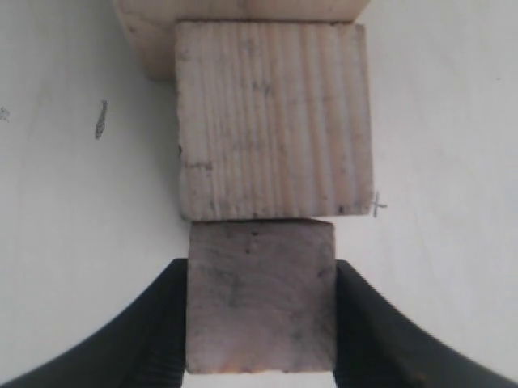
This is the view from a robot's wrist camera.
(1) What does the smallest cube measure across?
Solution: about 0.04 metres
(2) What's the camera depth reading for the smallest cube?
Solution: about 0.09 metres
